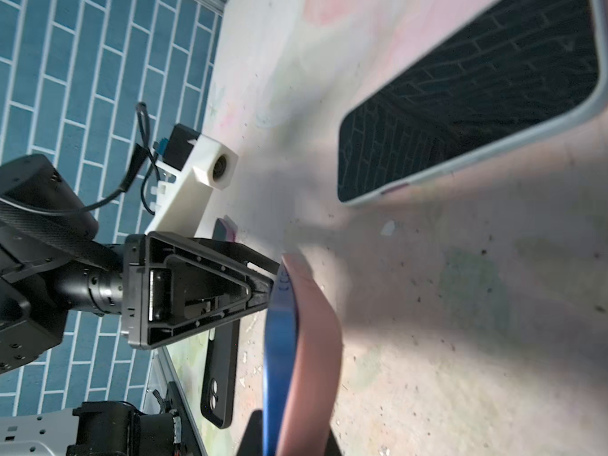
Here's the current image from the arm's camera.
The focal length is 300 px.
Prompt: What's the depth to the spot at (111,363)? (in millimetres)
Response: 658 millimeters

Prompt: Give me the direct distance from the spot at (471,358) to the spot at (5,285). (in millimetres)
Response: 293 millimeters

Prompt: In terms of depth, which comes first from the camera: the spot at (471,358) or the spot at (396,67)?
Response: The spot at (471,358)

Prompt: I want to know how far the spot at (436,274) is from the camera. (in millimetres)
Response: 172 millimeters

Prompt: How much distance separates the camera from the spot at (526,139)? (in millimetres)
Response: 143 millimeters

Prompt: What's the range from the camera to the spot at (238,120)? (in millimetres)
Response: 486 millimeters

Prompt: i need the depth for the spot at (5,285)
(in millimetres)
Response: 194 millimeters

